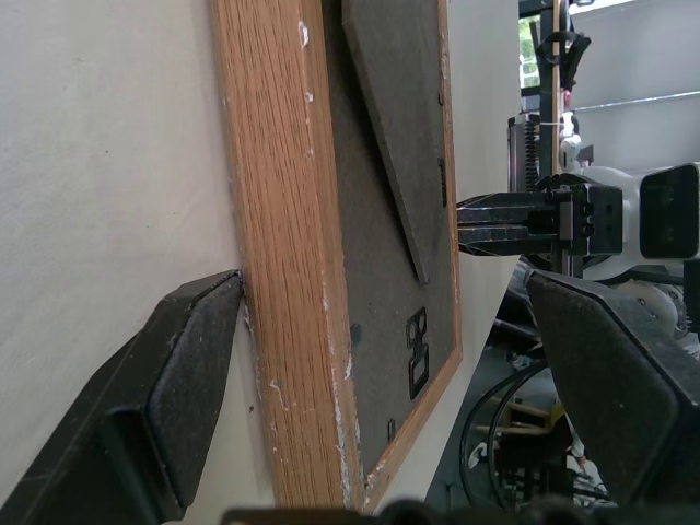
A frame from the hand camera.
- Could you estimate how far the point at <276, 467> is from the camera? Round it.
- ~4 in
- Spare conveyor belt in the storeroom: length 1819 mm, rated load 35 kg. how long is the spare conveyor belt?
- 1819 mm
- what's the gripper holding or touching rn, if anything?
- Left finger appears to touch the wooden frame's edge
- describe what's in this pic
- A wrist-camera view, turned on its side, of two black gripper fingers around a wood-framed grey tray with a loose grey panel in it, on a pale surface with another robot arm behind.
